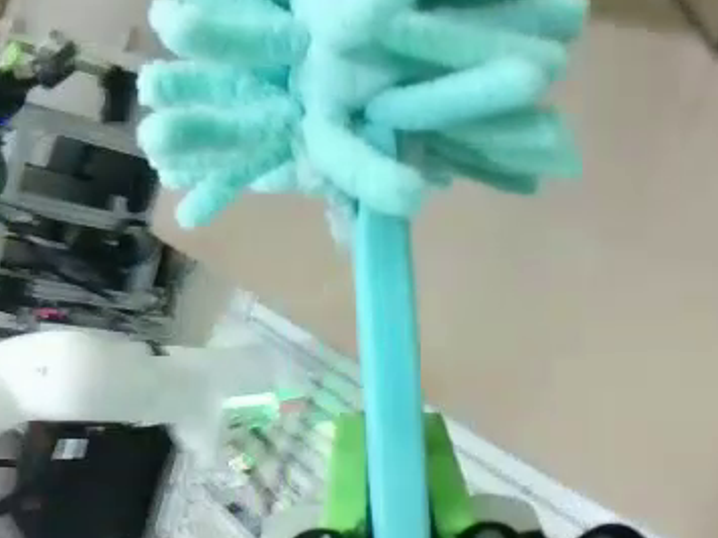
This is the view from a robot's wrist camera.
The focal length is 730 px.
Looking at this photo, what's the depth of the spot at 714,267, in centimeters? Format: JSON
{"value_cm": 52.1}
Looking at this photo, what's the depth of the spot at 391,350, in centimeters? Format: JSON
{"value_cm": 11.1}
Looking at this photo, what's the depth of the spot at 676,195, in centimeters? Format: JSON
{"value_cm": 55.1}
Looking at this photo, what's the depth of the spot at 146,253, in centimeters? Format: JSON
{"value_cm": 249.7}
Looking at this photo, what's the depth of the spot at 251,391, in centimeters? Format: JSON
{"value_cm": 101.1}
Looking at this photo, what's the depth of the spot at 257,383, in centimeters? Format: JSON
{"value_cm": 102.5}
